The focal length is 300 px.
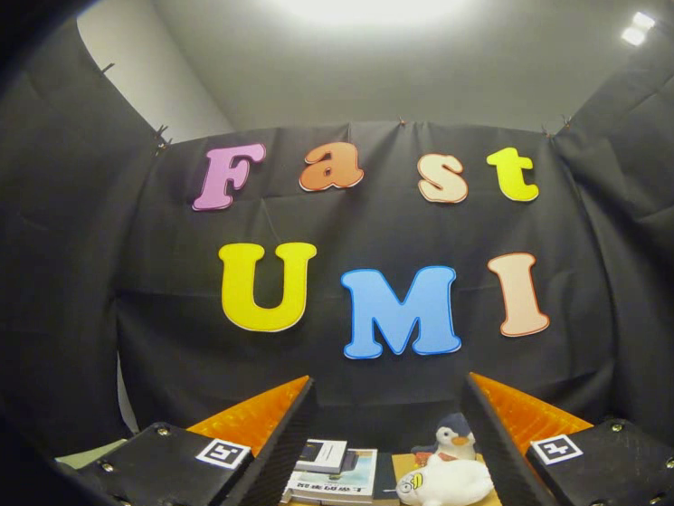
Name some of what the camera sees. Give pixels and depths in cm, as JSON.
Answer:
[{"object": "books", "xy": [341, 481], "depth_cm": 42.9}]

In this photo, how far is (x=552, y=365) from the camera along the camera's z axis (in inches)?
25.88

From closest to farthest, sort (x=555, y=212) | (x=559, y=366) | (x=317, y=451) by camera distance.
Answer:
(x=317, y=451) → (x=559, y=366) → (x=555, y=212)

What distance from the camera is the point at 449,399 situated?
0.722 metres

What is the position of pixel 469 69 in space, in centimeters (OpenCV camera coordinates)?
(97.4, -173.6, 178.1)

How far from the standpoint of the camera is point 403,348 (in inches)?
31.55

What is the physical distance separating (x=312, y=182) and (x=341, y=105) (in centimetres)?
183.5

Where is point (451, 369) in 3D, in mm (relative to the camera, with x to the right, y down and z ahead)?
(323, 393, 756)

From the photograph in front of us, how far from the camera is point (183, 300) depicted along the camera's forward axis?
3.033 ft

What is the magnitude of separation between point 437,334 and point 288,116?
103.61 inches

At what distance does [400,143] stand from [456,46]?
153.3cm

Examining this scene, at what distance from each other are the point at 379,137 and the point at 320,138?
23.9 cm

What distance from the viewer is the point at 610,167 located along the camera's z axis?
0.665 metres

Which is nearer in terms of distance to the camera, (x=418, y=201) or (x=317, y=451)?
(x=317, y=451)

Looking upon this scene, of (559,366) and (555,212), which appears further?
(555,212)

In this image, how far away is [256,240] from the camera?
0.987 metres

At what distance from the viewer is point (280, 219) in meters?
1.010

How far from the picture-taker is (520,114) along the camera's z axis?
209.4cm
